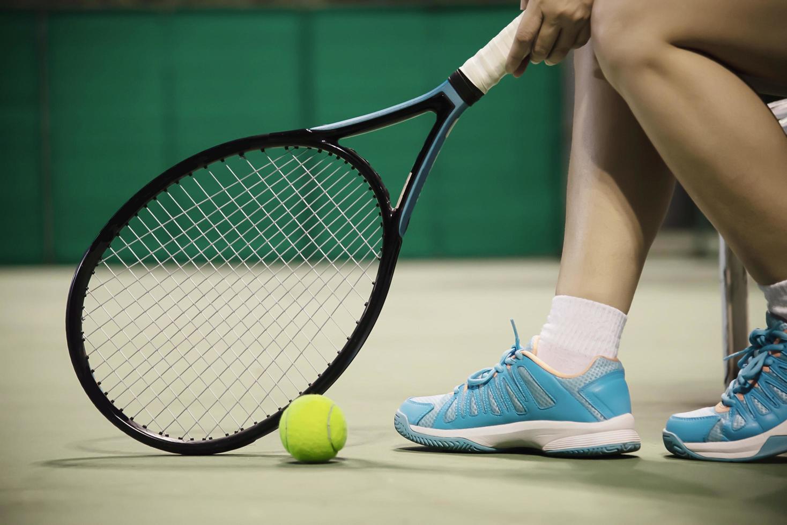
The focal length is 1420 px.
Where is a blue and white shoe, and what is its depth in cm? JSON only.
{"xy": [528, 410], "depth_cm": 126.6}
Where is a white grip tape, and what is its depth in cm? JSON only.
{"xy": [491, 59], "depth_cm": 132.0}
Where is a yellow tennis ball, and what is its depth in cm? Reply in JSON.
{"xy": [312, 429], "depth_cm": 123.4}
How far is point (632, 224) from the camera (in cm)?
125.8
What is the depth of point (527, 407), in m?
1.27
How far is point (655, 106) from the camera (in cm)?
118.0
